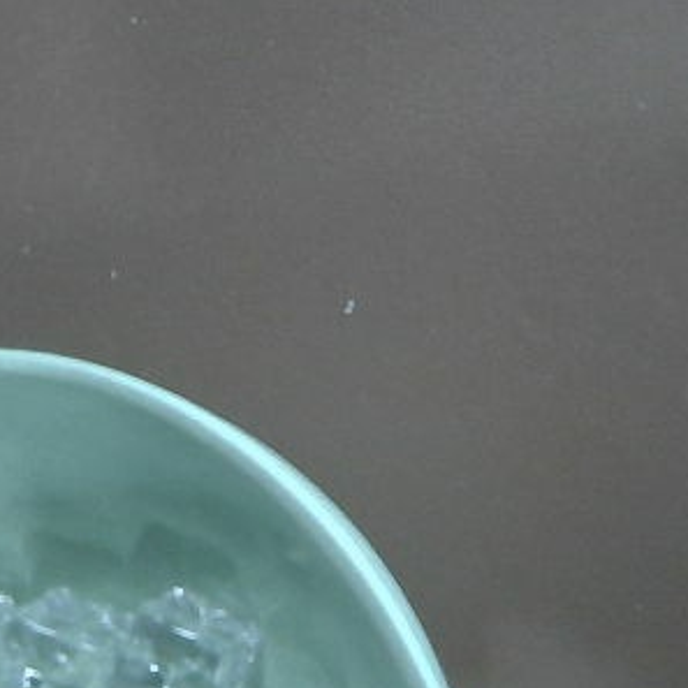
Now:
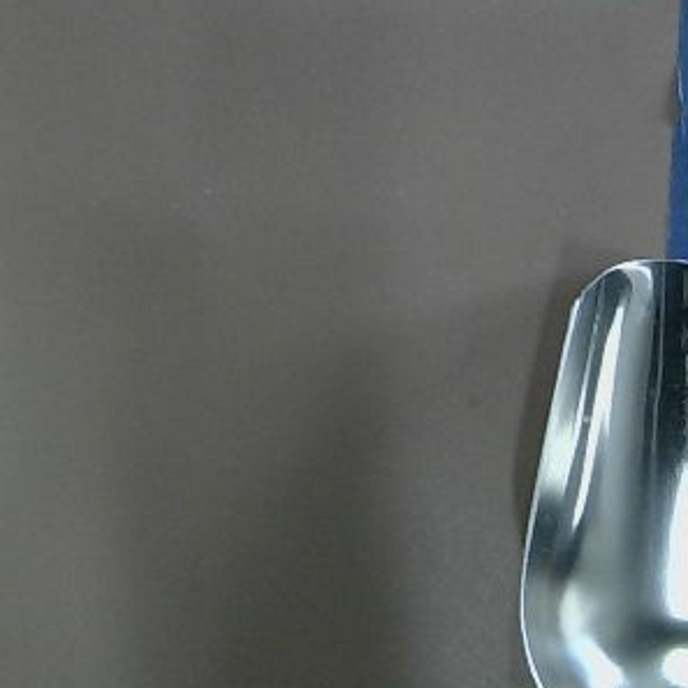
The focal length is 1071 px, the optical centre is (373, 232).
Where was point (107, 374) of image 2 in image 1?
[607, 427]
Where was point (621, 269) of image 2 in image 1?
out of view
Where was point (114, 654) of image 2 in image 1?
out of view
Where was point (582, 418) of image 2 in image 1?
out of view
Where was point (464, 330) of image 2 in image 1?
out of view
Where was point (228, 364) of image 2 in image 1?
out of view
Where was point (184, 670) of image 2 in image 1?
out of view
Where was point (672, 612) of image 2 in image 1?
out of view
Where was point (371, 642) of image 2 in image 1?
out of view
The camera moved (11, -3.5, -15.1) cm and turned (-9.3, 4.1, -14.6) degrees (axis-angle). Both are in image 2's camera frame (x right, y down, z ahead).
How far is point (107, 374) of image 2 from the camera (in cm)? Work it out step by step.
Match in image 1: (607, 427)
Lens distortion: small
With the camera's turn undone = (607, 427) rotated by (9.3, -4.1, 14.6) degrees = (492, 293)
Parallax in x = 492 - 107 = 385 px
Pixels from centre = 492 - 373 = 119 px
Depth = (focal length * move right - pixels from centre * move ahead) / parallax = (1071 * 11 - 119 * (-15.1)) / 385 = (11781 - (-1796.9)) / 385 = 13577.9 / 385 = 35.3 cm
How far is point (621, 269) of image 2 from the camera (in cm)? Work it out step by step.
Match in image 1: out of view, so can't triangulate
Estimated depth ≈ 33.0 cm
